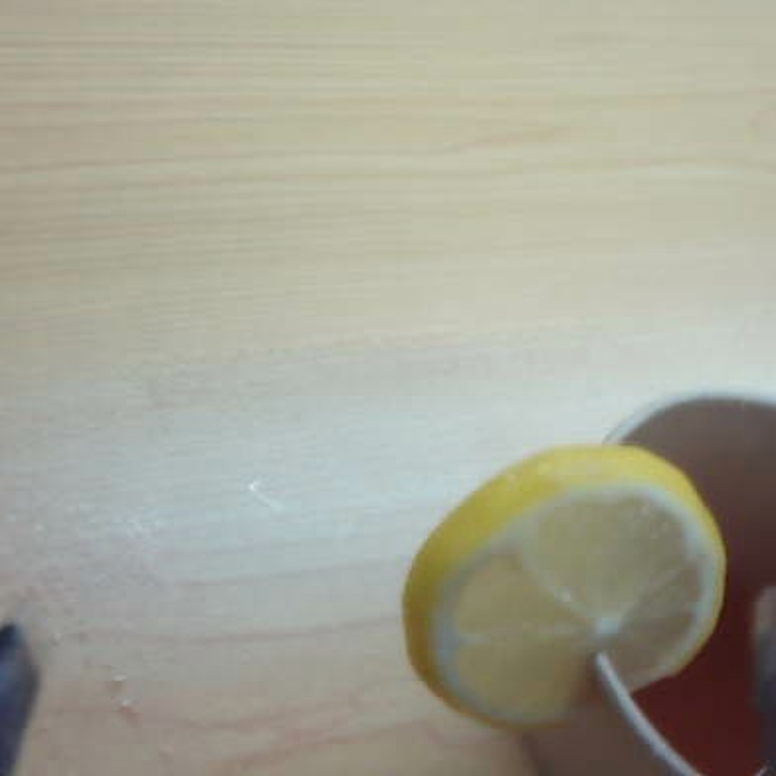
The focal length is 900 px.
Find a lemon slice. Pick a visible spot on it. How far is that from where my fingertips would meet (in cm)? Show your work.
Where the fingertips would meet: at (388, 663), depth: about 9.5 cm
Lemon slice: at (584, 553), depth: about 13.5 cm
Forward = object depth - fingertip depth = 13.5 - 9.5 = 4.0 cm
Right of the fingertips: about 2.6 cm
Down from the fingertips: about 0.0 cm
Distance = sqrt(forward^2 + right^2 + down^2) = sqrt(4.0^2 + 2.6^2 + 0.0^2) = 4.8 cm
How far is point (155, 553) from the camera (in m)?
0.229
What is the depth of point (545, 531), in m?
0.133
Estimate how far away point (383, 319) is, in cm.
28.3
